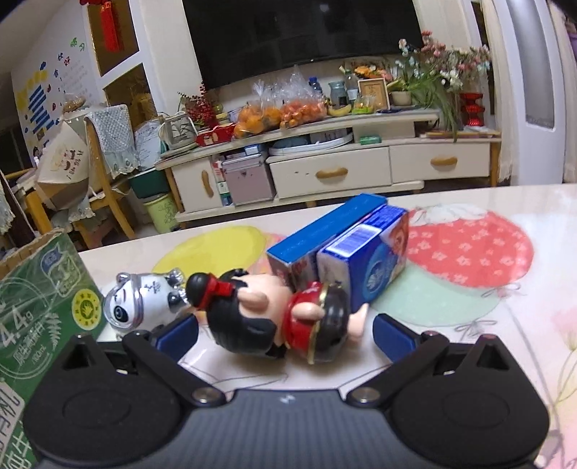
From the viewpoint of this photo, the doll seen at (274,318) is 13.5 cm away.
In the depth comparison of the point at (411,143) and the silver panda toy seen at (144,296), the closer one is the silver panda toy seen at (144,296).
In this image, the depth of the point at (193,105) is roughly 130.0 cm.
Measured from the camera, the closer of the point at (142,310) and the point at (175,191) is the point at (142,310).
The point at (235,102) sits 131.2 cm from the camera.
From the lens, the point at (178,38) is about 109.9 cm away.
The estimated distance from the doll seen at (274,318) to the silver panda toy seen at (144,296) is 10.9 cm.
